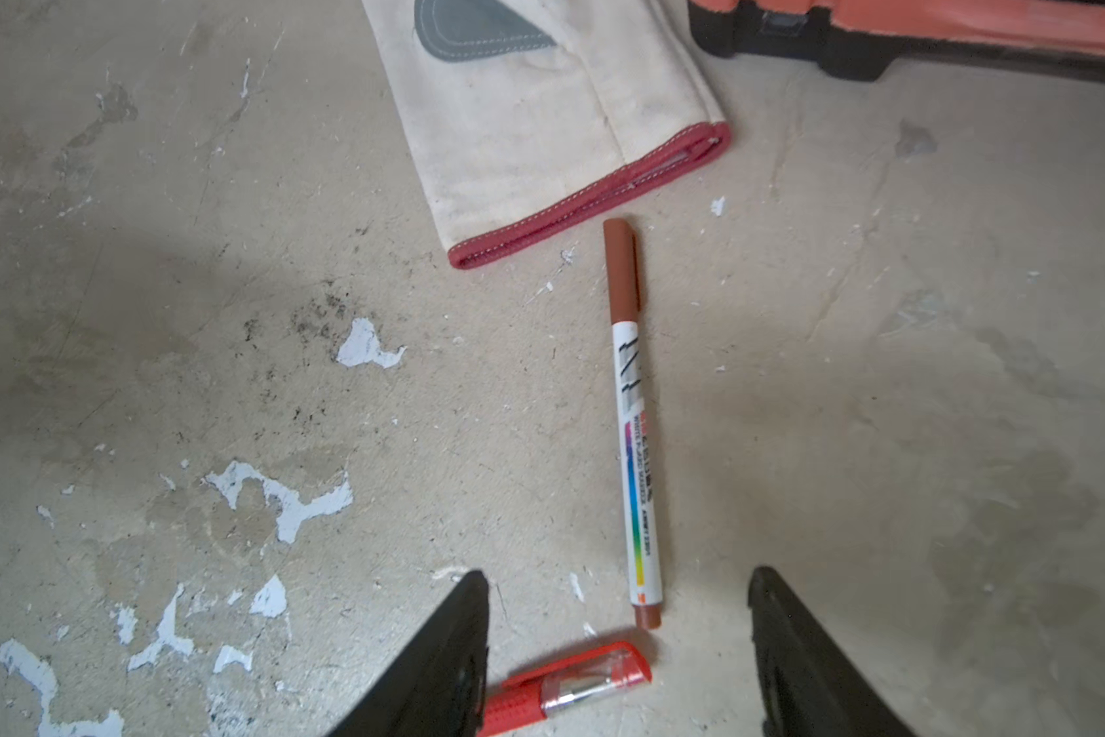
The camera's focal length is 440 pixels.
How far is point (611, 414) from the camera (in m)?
0.172
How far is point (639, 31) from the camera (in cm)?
19.1
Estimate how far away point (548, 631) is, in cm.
15.7
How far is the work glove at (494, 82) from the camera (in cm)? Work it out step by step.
Physical size ~ 13.0 cm
Edges: (398, 115), (668, 23)
Size in pixels = sqrt((668 - 398)**2 + (115 - 23)**2) = 285 px
Depth = focal length * physical size / size in pixels = 440 * 13.0 / 285 = 20.1 cm
